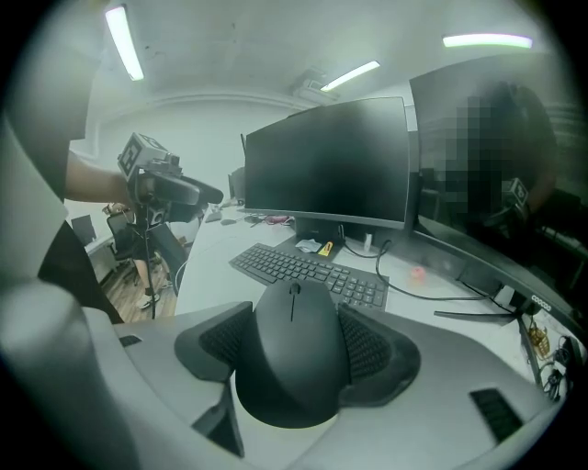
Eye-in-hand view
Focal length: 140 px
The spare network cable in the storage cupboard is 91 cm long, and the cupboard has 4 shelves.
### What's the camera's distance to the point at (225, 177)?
95.8 inches

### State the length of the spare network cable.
91 cm

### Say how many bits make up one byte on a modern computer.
Eight bits

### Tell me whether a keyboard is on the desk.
Yes

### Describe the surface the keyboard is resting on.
The keyboard is resting on a white desk.

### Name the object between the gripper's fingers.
A black computer mouse

